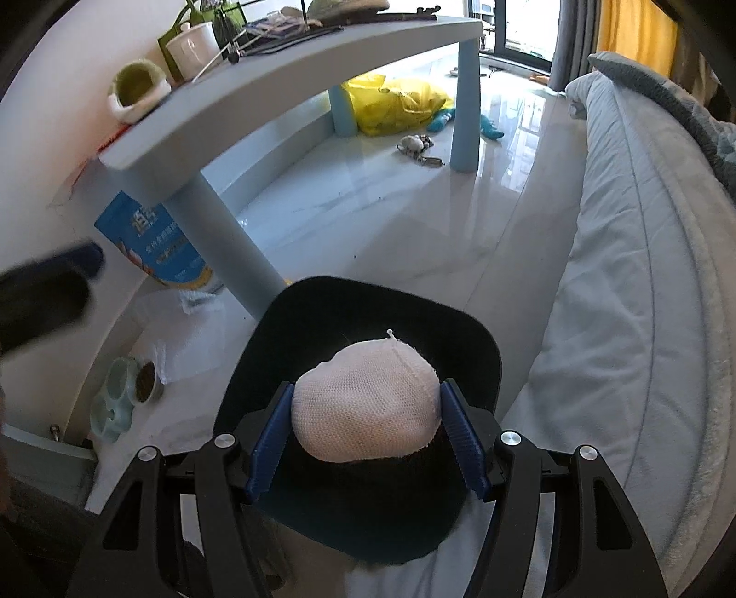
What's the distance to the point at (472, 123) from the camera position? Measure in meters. 0.582 meters
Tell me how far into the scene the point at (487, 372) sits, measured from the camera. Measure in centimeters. 21.9 centimeters
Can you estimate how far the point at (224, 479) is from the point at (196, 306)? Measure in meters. 0.664 meters
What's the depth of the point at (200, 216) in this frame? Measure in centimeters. 21.1 centimeters
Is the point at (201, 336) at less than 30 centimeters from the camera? no
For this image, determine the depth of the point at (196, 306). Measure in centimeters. 60.0 centimeters
